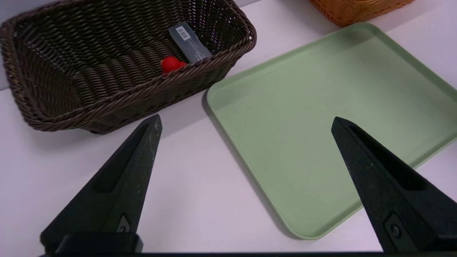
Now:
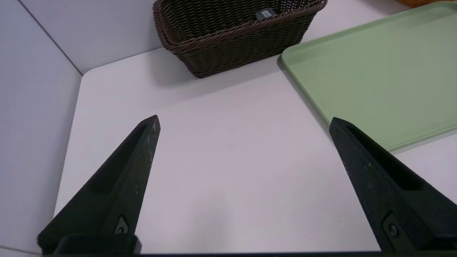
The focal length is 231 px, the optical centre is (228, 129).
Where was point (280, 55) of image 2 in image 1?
[205, 93]
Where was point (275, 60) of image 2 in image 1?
[199, 99]
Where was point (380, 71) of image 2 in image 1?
[311, 114]
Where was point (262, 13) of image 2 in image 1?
[177, 32]
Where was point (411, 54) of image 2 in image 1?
[337, 90]
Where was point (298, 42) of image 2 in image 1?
[225, 77]
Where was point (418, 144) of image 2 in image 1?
[351, 208]
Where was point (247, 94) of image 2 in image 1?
[169, 157]
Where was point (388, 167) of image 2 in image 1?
on the gripper
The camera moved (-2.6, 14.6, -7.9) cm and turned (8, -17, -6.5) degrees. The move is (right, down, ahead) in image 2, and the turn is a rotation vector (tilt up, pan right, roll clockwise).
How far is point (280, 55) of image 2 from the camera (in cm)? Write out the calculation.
Same point in image 1: (205, 93)
Lens distortion: small
With the camera's turn undone = (205, 93) rotated by (-8, 17, 6.5) degrees = (276, 127)
Parallax in y = 127 - 55 = 72 px
Pixels from centre = 127 - 129 = -2 px
Depth = (focal length × move down - pixels from centre × move ahead) / parallax = (231 × 14.6 - (-2) × (-7.9)) / 72 = (3372.6 - 15.8) / 72 = 3356.8 / 72 = 46.6 cm
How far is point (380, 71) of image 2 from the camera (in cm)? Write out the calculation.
Same point in image 1: (311, 114)
Lens distortion: small
With the camera's turn undone = (311, 114) rotated by (-8, 17, 6.5) degrees = (401, 162)
Parallax in y = 162 - 71 = 91 px
Pixels from centre = 162 - 129 = 33 px
Depth = (focal length × move down - pixels from centre × move ahead) / parallax = (231 × 14.6 - 33 × (-7.9)) / 91 = (3372.6 - (-260.7)) / 91 = 3633.3 / 91 = 39.9 cm
